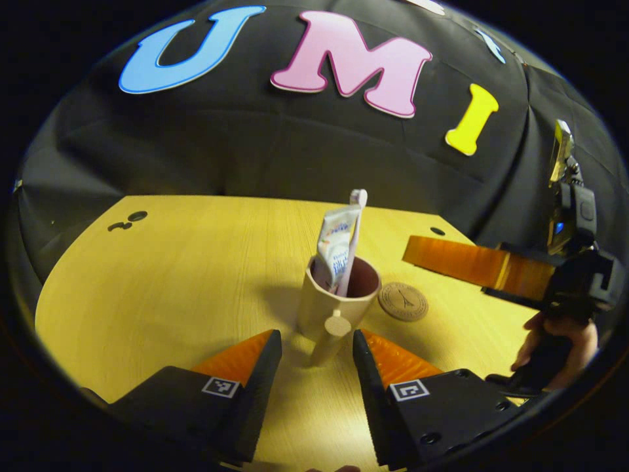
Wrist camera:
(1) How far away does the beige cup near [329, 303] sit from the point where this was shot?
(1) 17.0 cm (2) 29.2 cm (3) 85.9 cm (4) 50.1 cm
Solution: (1) 17.0 cm
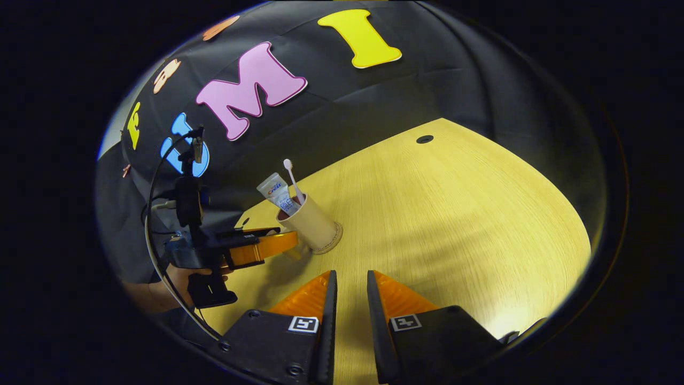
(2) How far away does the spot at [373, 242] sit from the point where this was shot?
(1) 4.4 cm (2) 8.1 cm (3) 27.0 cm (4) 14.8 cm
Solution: (3) 27.0 cm
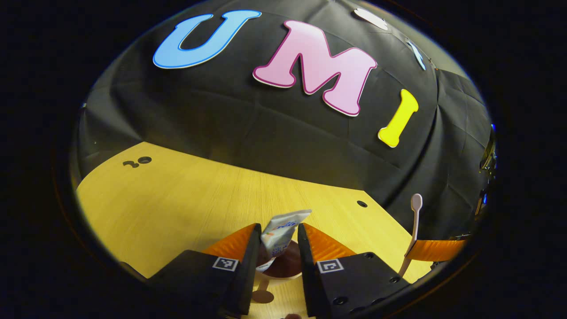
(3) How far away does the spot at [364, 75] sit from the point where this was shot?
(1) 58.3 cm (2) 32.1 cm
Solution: (2) 32.1 cm
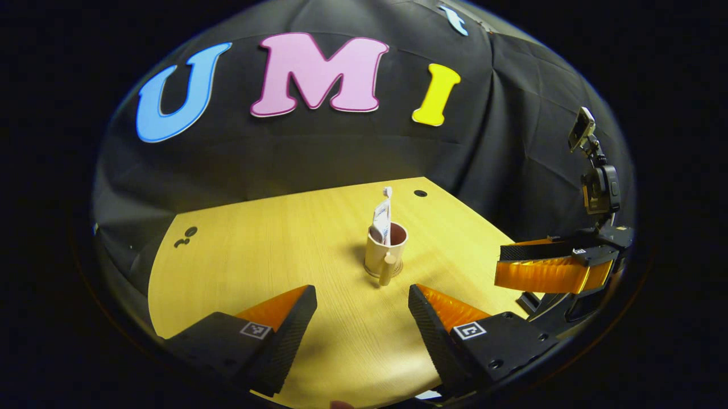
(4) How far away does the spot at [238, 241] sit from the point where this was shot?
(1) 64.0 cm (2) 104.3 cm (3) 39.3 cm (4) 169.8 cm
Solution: (3) 39.3 cm
